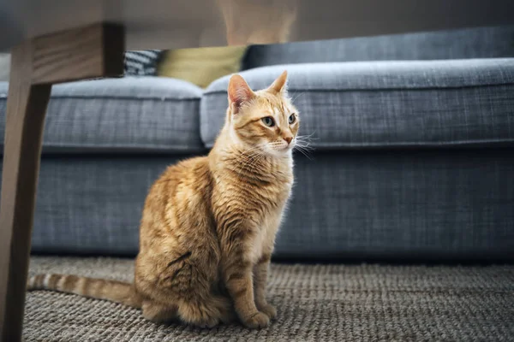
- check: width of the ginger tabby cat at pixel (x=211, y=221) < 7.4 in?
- no
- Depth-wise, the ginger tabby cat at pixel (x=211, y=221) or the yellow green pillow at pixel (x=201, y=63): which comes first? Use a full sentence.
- The ginger tabby cat at pixel (x=211, y=221) and the yellow green pillow at pixel (x=201, y=63) differ in depth, and the closer of them is the ginger tabby cat.
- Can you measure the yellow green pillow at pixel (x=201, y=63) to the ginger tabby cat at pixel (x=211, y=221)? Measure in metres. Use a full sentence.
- The vector from the yellow green pillow at pixel (x=201, y=63) to the ginger tabby cat at pixel (x=211, y=221) has a length of 0.972 m.
